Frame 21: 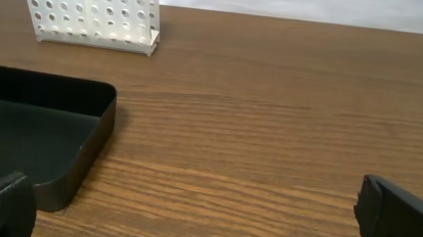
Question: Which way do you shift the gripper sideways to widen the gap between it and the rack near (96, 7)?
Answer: Right

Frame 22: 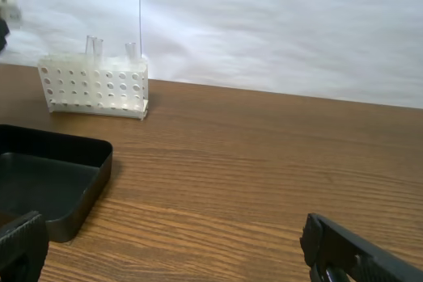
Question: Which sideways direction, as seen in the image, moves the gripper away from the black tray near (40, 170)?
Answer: Right

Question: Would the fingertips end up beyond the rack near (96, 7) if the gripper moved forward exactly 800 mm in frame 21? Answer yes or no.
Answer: Yes

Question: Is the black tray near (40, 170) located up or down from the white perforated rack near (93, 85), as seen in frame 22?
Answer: Down

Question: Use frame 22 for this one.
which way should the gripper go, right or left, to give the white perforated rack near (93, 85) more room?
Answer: Right

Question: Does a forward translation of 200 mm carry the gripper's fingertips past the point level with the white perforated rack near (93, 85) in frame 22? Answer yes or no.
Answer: No

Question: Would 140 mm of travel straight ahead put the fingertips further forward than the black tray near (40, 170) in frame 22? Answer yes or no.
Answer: No

